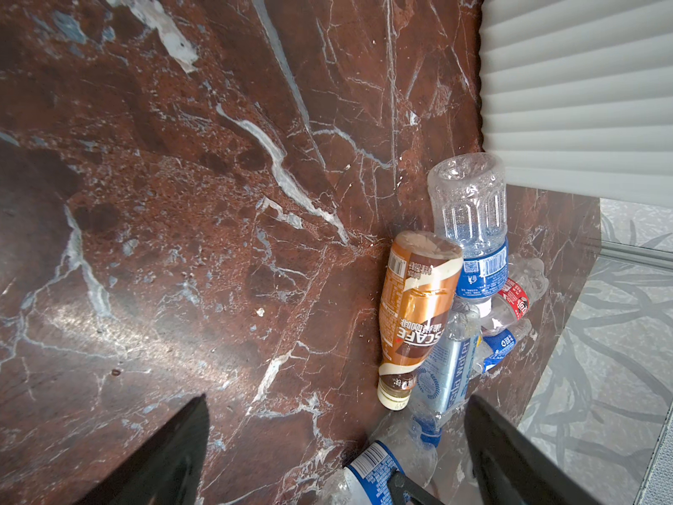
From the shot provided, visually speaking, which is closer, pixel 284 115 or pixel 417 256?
pixel 284 115

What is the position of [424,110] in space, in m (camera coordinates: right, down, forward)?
(0.078, -0.117, 0.250)

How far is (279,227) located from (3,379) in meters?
0.15

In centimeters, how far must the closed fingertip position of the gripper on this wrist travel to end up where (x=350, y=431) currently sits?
23.6

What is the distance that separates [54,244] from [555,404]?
951 millimetres

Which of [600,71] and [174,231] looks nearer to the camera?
[174,231]

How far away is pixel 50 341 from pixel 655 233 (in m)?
1.06

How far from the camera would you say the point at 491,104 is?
0.27 meters

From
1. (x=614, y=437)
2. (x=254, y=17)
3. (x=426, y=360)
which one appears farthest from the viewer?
(x=614, y=437)

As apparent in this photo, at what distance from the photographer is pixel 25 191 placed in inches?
4.79

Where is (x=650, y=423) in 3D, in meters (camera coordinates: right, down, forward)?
(0.663, 0.339, 0.599)

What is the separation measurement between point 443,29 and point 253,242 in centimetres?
23.2

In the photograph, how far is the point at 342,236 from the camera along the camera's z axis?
0.23 metres

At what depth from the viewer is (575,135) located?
22.8 cm

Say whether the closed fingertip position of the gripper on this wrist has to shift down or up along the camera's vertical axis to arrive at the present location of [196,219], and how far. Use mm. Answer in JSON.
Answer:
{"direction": "up", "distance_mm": 69}

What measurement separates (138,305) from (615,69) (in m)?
0.34

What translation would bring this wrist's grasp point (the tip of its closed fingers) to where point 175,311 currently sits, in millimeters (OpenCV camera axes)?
(-95, -18, 74)

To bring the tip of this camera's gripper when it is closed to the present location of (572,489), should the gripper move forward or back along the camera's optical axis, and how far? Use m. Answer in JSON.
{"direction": "back", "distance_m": 0.035}

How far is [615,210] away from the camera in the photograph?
2.268 feet

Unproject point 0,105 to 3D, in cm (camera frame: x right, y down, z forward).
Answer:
(-13.5, -5.5, 11.3)

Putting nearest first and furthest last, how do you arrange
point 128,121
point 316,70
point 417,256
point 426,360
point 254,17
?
point 128,121 → point 254,17 → point 316,70 → point 417,256 → point 426,360

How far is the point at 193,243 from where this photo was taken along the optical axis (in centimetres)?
16.6

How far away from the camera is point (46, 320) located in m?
0.14

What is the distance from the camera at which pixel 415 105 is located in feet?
0.80

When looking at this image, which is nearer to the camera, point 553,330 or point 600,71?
point 600,71

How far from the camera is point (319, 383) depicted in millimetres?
252

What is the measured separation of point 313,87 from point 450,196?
5.55 inches
